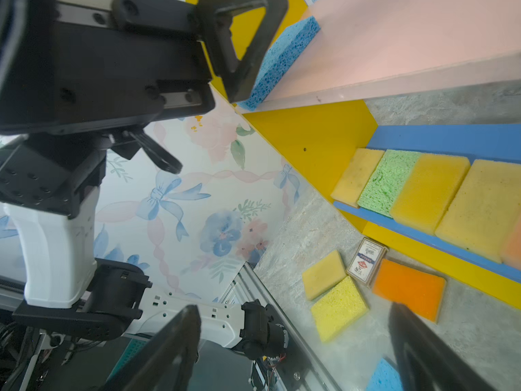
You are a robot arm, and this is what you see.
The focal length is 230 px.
Q: In the wrist camera image, which vertical direction is the blue sponge at (x=296, y=36) from the yellow sponge at (x=339, y=309)? Reply with down or up.
A: Up.
Q: To be at the yellow sponge at (x=339, y=309), must the blue sponge at (x=296, y=36) go farther from the camera or closer to it?
A: Farther.
Q: For the yellow sponge at (x=339, y=309) to end up horizontally centred in the image, which way sideways does it need to move?
A: Left.
